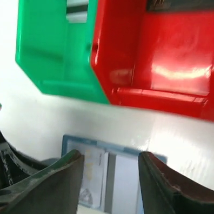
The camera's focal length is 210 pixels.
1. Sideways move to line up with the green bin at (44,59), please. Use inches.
Left by 3.7 inches
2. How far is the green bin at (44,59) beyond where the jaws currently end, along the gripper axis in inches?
Roughly 7.1 inches
